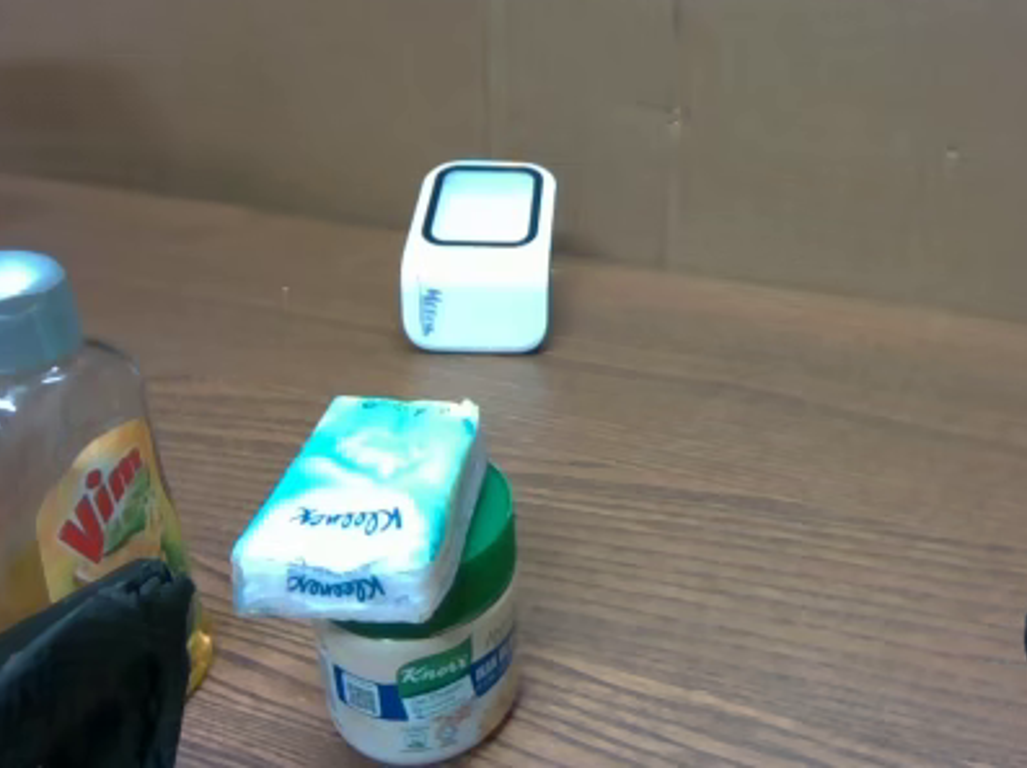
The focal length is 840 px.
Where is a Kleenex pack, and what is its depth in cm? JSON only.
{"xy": [353, 544], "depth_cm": 21.1}
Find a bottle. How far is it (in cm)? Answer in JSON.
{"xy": [53, 492], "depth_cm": 23.7}
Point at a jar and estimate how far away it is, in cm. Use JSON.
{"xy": [420, 678], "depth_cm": 25.0}
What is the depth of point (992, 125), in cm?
55.2
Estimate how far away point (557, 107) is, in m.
0.637
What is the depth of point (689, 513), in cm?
39.3
